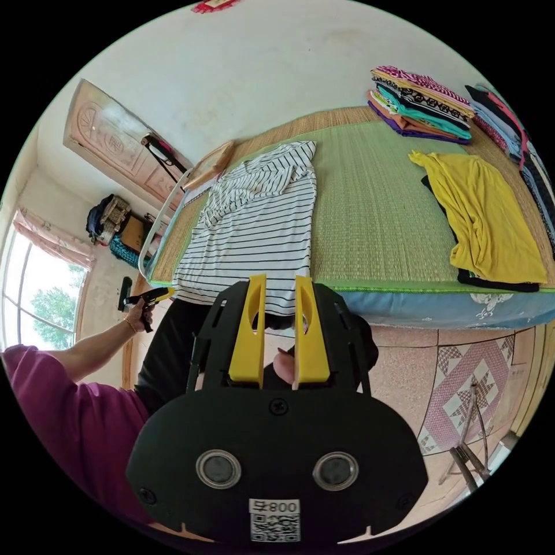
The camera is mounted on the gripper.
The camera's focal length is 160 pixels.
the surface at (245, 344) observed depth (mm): 71
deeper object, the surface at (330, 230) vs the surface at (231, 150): surface at (231, 150)
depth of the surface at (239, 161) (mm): 779
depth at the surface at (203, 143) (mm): 936
